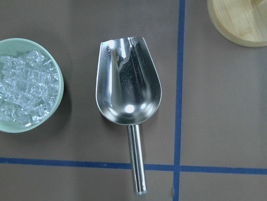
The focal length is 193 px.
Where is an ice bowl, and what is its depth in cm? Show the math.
Pixel: (61, 83)
Edges: (32, 41), (32, 129)
Size in pixels = 129 - 41 = 88 px
Real size: about 12.6 cm
Depth = focal length * real size / size in pixels = 193 * 12.6 / 88 = 27.6 cm
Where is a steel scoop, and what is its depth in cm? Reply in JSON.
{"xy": [128, 87], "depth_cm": 29.6}
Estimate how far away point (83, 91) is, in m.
0.326
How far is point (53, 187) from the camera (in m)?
0.324
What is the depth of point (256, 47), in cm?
31.7
